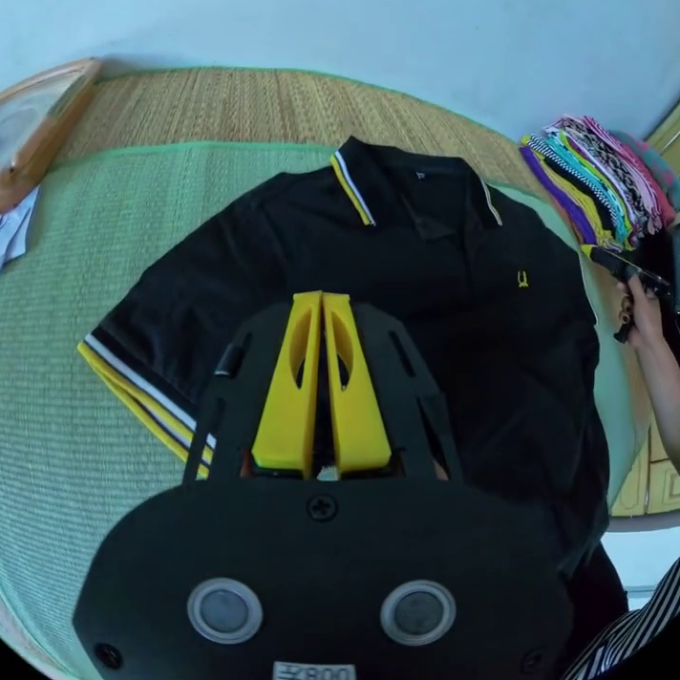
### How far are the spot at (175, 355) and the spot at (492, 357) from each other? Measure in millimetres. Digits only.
319

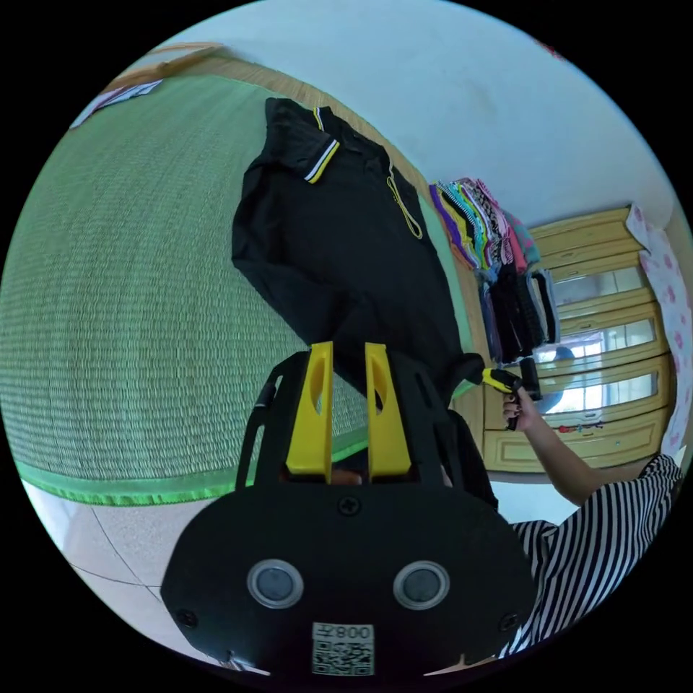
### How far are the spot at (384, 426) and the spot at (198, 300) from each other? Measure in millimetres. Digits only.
170

